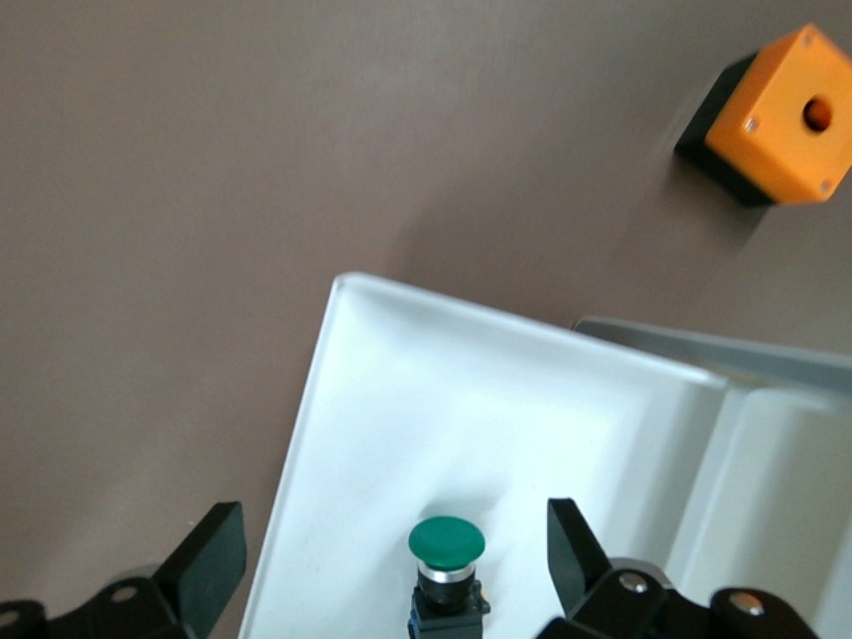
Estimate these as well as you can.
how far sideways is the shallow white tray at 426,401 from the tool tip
right: 1.1 cm
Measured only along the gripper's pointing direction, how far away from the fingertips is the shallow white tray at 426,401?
11.2 cm
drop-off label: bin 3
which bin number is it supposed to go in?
bin 3
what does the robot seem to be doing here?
it looks like it's picking up or placing a green push button at the white tray.
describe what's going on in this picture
a black two-finger gripper is over a white tray, with a green-topped push button between its fingers. another light-coloured compartment or container sits to the right. an orange and black box with a round hole in its face rests on the brownish surface at the top right.
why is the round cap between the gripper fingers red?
it's not red, it's green
